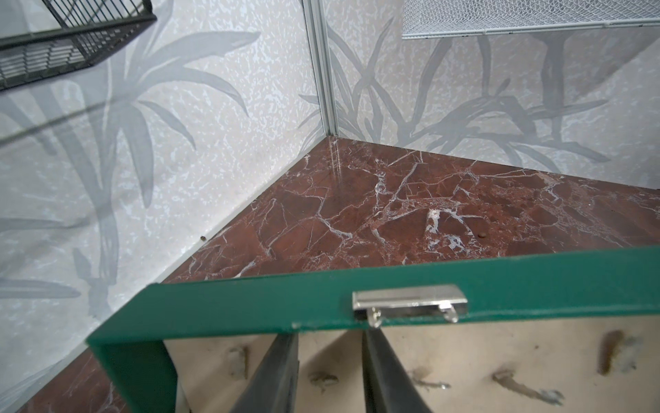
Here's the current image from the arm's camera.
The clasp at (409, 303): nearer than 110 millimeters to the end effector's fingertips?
yes
